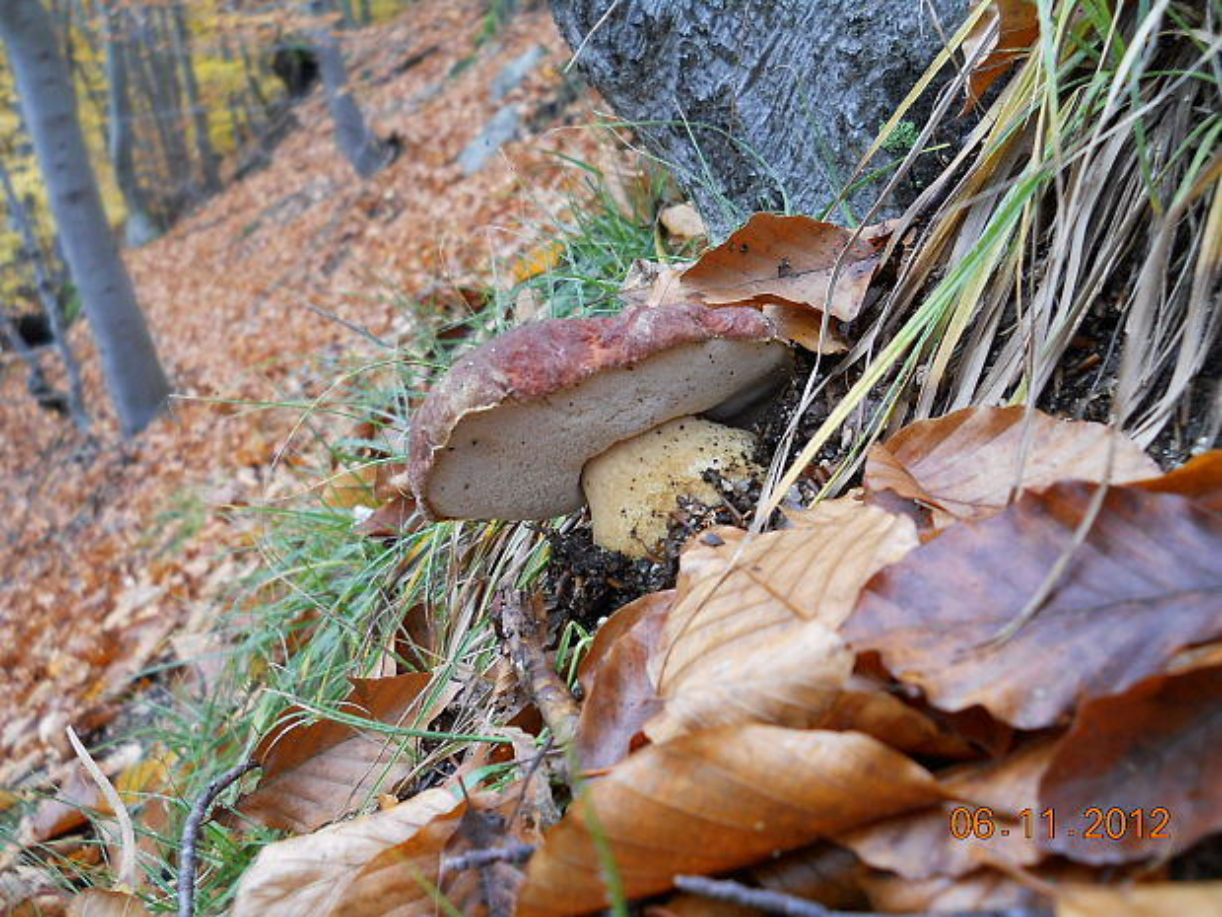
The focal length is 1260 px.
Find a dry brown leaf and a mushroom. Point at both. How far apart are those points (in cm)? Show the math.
Dry brown leaf: at (996, 460), depth ~ 32.4 cm
Mushroom: at (594, 417), depth ~ 38.8 cm
Offset in the image plane ~ 10.5 cm
Depth offset = 38.8 - 32.4 = 6.4 cm
Total distance = sqrt(offset in the image plane**2 + depth offset**2) = sqrt(10.5**2 + 6.4**2) = 12.3 cm
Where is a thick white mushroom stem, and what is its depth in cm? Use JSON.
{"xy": [661, 480], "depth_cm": 41.1}
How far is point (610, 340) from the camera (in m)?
0.359
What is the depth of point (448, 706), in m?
0.445
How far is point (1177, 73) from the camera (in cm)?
34.0
